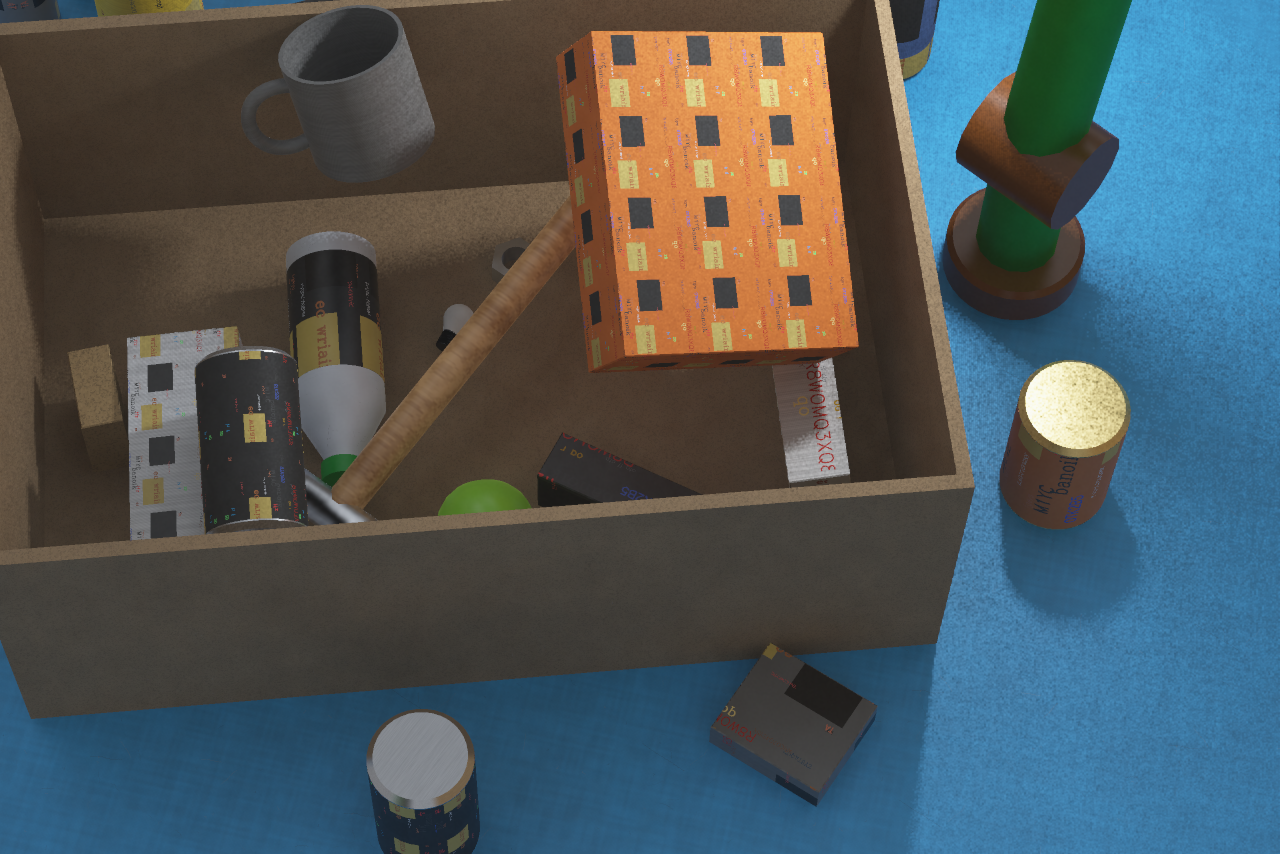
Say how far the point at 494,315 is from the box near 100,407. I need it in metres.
around 0.27 m
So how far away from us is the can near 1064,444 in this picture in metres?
around 1.94 m
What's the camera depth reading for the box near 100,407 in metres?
around 1.99 m
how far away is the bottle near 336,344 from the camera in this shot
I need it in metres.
around 2.02 m
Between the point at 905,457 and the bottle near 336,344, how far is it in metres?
around 0.39 m
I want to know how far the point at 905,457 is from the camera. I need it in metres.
around 2.00 m
